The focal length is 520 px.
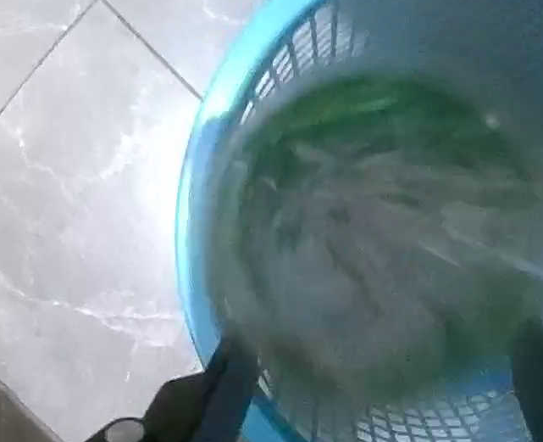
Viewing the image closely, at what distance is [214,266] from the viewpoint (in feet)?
0.590

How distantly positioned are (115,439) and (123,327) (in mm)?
339

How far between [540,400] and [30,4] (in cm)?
44.5

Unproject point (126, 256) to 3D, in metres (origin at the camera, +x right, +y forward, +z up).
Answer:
(-0.114, 0.396, -0.027)

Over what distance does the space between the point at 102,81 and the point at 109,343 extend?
0.670 ft

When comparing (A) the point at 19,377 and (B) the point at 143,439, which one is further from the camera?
(A) the point at 19,377

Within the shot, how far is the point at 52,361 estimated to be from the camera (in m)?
0.405

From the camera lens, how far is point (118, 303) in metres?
0.400

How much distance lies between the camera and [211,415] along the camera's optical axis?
0.091 meters

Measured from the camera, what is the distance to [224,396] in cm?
9.9

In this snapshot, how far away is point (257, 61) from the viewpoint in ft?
0.570

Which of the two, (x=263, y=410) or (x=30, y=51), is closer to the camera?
(x=263, y=410)

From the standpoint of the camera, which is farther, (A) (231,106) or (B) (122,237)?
(B) (122,237)

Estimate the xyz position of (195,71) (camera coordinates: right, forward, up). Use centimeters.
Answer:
(-6.0, 38.2, 11.1)

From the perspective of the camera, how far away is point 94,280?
398 millimetres

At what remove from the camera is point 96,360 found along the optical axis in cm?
40.4

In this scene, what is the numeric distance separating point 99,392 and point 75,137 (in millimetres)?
206

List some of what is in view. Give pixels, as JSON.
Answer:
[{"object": "blue basket", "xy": [309, 42]}]
